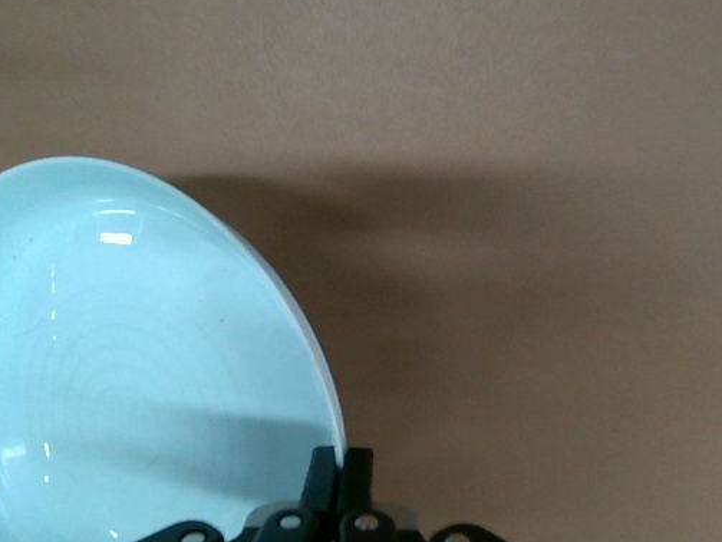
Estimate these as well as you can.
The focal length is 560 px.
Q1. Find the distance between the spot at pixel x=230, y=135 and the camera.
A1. 25.8 centimetres.

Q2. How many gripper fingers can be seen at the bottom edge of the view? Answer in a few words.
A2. Two fingers

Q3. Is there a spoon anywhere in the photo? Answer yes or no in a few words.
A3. No, there's no spoon.

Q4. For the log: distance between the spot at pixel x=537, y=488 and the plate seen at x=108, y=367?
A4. 23.0 centimetres.

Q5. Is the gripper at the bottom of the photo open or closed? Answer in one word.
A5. Closed

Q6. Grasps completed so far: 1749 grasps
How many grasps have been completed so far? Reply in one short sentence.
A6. So far, 1749 grasps have been completed.

